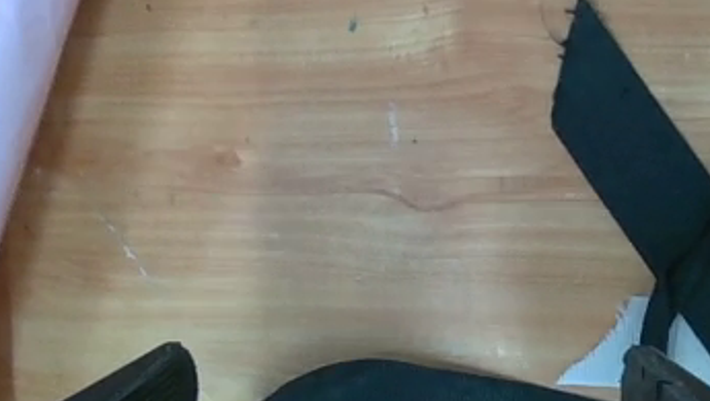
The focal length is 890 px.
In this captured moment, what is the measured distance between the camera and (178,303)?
0.863 ft

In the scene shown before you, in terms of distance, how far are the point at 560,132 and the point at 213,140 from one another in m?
0.099

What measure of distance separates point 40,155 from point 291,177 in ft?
0.271

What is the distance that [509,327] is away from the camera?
228mm

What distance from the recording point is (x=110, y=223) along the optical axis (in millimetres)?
270

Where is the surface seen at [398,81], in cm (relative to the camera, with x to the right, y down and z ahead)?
(1.2, -3.1, 23.8)

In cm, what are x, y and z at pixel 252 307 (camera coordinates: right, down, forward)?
(-2.9, 3.1, 25.5)

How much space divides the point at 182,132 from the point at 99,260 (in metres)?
0.047

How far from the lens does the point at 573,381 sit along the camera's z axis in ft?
0.728

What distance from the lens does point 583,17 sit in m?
0.219

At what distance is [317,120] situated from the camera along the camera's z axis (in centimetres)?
24.6

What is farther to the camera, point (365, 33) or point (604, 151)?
point (365, 33)

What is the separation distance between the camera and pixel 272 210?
0.251 metres

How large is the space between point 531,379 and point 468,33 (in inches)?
3.60

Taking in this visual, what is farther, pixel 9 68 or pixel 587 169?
pixel 9 68

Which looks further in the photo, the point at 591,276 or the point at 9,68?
the point at 9,68

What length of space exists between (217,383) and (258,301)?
2.8cm

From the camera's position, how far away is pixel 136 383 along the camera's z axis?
0.123 m

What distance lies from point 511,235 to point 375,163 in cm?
4.2

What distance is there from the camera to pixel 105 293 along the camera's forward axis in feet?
0.891

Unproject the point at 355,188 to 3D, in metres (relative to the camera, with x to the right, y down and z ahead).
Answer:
(0.001, -0.003, 0.242)
